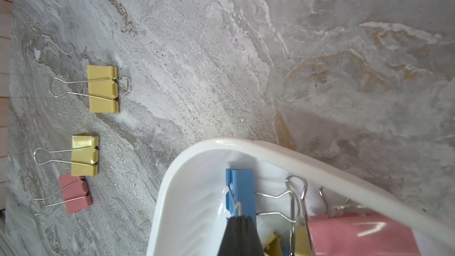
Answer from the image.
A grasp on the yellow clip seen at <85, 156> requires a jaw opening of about 3.2 cm.
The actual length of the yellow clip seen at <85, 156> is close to 5.1 cm.
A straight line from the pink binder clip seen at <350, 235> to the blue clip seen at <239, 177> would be 7.4 cm long.
